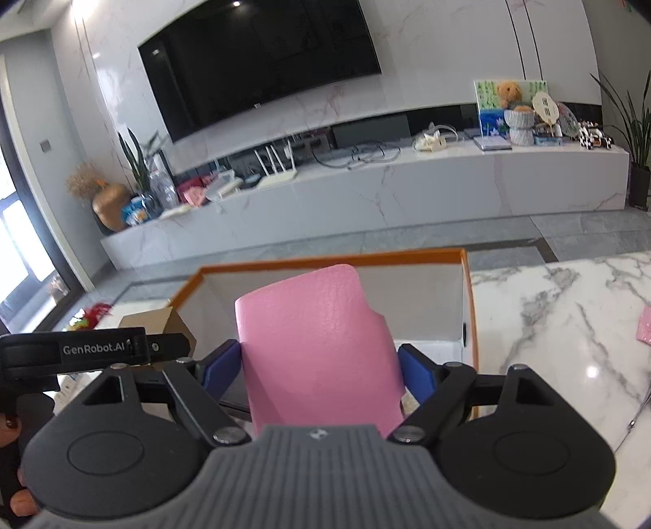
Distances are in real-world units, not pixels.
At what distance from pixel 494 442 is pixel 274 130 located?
1643 mm

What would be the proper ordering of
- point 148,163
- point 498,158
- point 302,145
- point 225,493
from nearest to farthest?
point 225,493 < point 498,158 < point 302,145 < point 148,163

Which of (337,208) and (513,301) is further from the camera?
(337,208)

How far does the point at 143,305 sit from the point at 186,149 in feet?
4.621

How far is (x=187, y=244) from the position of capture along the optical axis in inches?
67.97

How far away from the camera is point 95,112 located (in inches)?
61.06

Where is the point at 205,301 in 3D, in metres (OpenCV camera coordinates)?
(-0.142, 0.032, 0.352)

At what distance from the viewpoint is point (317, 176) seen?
4.303ft

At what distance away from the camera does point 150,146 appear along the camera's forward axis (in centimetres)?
158.8

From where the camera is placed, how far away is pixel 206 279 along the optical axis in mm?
352

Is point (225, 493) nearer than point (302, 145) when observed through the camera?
Yes

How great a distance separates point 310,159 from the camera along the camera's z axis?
1475mm

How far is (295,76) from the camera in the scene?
116.9cm

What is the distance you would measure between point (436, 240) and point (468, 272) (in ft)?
3.453

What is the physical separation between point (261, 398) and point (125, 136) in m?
2.039

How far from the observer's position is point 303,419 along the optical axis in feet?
0.361

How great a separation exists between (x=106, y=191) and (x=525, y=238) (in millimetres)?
2500

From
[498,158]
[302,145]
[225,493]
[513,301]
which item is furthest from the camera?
[302,145]

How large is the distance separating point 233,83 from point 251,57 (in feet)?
0.526

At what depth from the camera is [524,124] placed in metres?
0.981

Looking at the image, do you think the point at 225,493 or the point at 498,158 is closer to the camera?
the point at 225,493

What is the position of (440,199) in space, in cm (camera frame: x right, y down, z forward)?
(51.7, -32.9, 122.5)

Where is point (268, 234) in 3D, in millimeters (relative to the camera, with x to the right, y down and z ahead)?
(-274, -205, 1547)
